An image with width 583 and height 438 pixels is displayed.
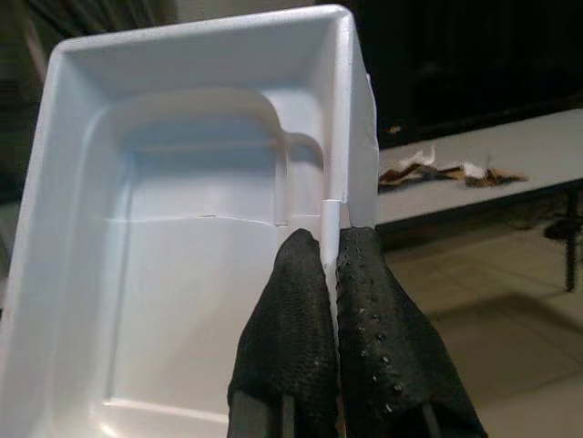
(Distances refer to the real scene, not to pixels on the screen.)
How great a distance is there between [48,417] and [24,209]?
0.223 ft

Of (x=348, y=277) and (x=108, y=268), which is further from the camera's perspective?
(x=108, y=268)

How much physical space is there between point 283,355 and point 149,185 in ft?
0.349

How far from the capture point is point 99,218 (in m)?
0.136

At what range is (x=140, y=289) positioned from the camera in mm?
134

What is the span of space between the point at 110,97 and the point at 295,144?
0.234 feet

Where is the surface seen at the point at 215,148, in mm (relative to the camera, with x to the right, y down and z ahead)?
(-29, -26, 138)

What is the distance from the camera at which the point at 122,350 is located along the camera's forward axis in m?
0.132

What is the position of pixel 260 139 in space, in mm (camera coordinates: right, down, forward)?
(-12, -29, 133)

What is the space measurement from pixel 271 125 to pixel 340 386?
0.092 metres

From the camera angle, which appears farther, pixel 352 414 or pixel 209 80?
pixel 209 80

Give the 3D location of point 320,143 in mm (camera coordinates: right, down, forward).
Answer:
(8, -23, 115)

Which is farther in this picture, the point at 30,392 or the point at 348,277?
the point at 30,392

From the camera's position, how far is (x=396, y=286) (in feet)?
0.222

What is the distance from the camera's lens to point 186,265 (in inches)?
5.18

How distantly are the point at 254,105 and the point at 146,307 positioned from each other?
0.081 metres

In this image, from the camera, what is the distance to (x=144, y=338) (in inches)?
5.14

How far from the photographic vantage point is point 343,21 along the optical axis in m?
0.102

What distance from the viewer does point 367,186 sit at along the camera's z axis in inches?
4.29

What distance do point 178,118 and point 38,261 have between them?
0.219 feet

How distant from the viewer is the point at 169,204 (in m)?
0.139
